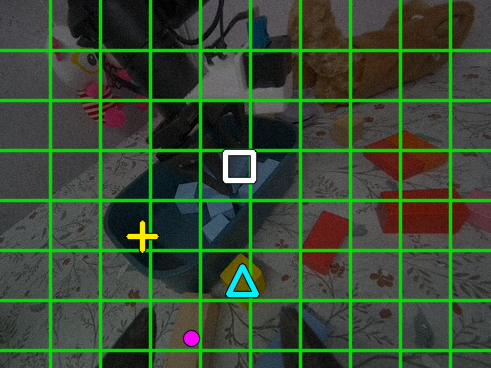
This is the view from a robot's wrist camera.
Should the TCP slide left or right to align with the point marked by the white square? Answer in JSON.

{"answer": "right"}

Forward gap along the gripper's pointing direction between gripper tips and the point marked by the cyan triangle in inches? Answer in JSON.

{"answer_in": 3.5}

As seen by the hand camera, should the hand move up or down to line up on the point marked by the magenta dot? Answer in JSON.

{"answer": "down"}

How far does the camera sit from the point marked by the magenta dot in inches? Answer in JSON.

{"answer_in": 7.4}

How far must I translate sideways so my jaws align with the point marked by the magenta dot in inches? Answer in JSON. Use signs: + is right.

{"right_in": -0.9}

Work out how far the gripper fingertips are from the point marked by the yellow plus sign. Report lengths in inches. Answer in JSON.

{"answer_in": 9.4}

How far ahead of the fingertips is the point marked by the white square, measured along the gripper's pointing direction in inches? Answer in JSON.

{"answer_in": 8.0}

